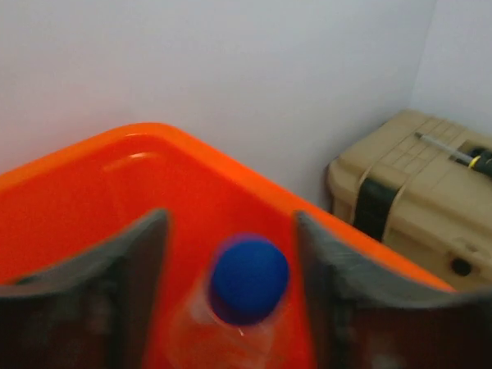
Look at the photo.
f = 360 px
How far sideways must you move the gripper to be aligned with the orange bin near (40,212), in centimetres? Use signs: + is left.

14.9

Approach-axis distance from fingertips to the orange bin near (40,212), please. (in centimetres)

6.2

